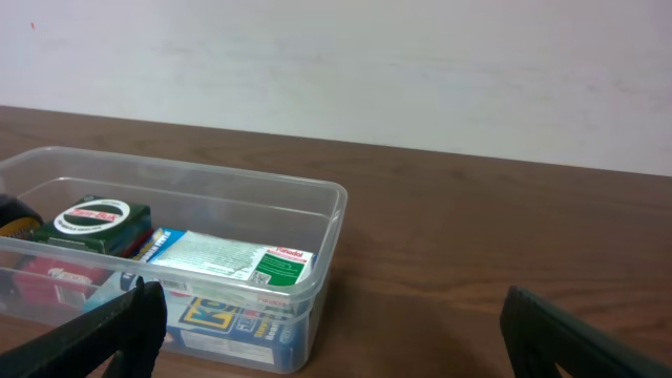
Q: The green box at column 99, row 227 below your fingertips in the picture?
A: no
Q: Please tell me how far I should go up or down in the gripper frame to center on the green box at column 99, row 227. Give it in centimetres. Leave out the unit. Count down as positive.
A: 8.1
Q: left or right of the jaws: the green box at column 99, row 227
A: left
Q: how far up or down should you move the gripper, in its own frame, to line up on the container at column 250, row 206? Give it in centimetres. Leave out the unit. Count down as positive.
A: 7.8
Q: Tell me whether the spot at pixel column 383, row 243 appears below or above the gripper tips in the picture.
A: above
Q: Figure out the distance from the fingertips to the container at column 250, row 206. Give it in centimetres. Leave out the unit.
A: 23.9
